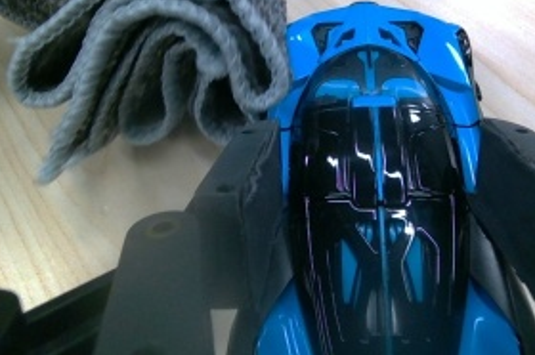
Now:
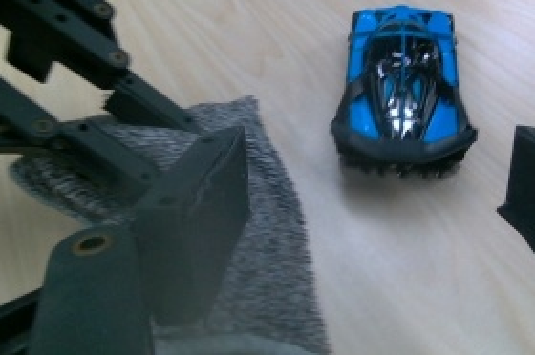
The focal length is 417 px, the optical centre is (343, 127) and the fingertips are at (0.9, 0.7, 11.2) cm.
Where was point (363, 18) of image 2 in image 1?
[297, 41]
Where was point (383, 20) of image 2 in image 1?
[331, 42]
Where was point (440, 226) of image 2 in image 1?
out of view
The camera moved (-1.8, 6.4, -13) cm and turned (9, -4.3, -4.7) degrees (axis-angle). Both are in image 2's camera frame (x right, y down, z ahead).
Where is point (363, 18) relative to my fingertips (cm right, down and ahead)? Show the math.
In image 1: (297, 41)
Lens distortion: small
With the camera's turn undone = (297, 41) rotated by (-9, 4.3, 4.7) degrees = (333, 106)
Disparity in y = 106 - 18 = 88 px
Pixels from centre = 106 - 127 = -21 px
Depth = (focal length × move down - pixels from centre × move ahead) / disparity = (417 × 6.4 - (-21) × (-13)) / 88 = (2668.8 - 273) / 88 = 2395.8 / 88 = 27.2 cm
Right of the camera = (x - centre x) × depth / focal length = (363 - 343) × 27.2 / 417 = 1.3 cm
Down from the camera = (y - centre y) × depth / focal length = (18 - 127) × 27.2 / 417 = -7.1 cm
From the fingertips = (right, down, depth) - fingertips = (1.3, -7.1, 27.2) - (0.9, 0.7, 11.2) = (0.4, -7.8, 16.0) cm
Is that point where the fingertips would close? no
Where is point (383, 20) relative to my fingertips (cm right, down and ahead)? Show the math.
In image 1: (331, 42)
Lens distortion: small
With the camera's turn undone = (331, 42) rotated by (-9, 4.3, 4.7) degrees = (366, 109)
Disparity in y = 109 - 20 = 89 px
Pixels from centre = 109 - 127 = -18 px
Depth = (focal length × move down - pixels from centre × move ahead) / disparity = (417 × 6.4 - (-18) × (-13)) / 89 = (2668.8 - 234) / 89 = 2434.8 / 89 = 27.4 cm
Right of the camera = (x - centre x) × depth / focal length = (383 - 343) × 27.4 / 417 = 2.6 cm
Down from the camera = (y - centre y) × depth / focal length = (20 - 127) × 27.4 / 417 = -7.0 cm
From the fingertips = (right, down, depth) - fingertips = (2.6, -7.0, 27.4) - (0.9, 0.7, 11.2) = (1.7, -7.7, 16.2) cm
Is that point where the fingertips would close? no
